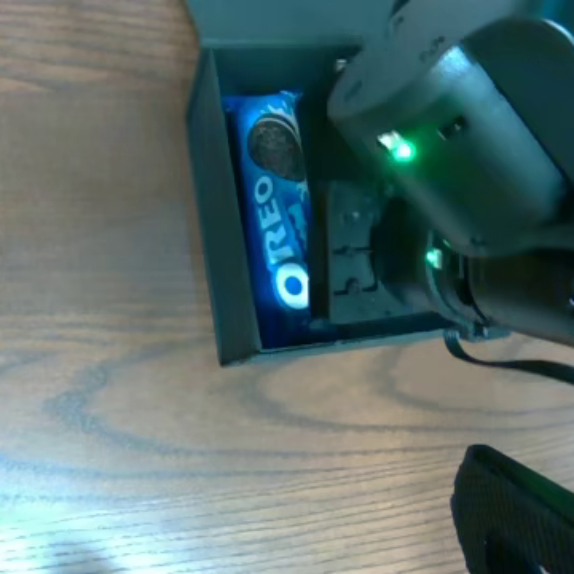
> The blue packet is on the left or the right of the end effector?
The answer is right.
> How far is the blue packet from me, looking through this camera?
32.3cm, roughly.
